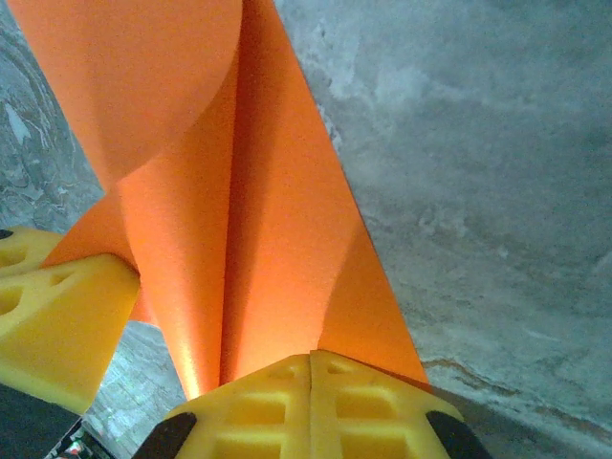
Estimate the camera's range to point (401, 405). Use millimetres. 66 millimetres
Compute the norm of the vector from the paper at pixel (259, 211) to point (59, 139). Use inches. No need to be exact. 4 inches
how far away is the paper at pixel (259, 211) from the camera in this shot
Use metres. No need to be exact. 0.08 metres
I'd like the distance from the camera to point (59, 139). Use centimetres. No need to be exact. 14 centimetres
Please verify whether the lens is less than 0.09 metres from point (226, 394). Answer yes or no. yes
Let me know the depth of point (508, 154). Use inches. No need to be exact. 2 inches
